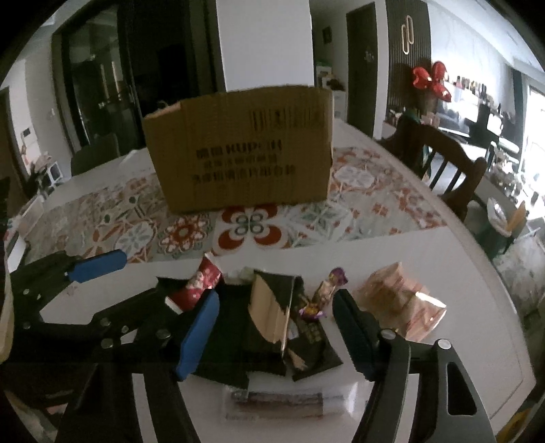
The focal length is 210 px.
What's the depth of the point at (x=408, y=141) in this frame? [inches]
Estimated at 20.9 in.
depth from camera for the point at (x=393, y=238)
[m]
That's 0.230 m.
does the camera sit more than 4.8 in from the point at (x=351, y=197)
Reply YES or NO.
YES
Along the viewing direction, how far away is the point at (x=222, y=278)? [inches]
7.7 in from the camera.
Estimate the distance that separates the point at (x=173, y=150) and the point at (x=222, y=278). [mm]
Around 163 mm.
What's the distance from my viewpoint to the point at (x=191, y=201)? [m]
0.274 m from the camera.
